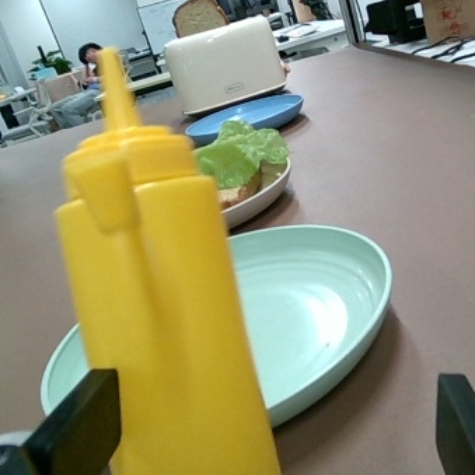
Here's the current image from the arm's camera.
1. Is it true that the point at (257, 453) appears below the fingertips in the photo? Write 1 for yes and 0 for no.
1
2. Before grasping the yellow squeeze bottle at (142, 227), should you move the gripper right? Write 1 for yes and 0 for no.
0
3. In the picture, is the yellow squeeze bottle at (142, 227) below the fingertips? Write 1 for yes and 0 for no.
0
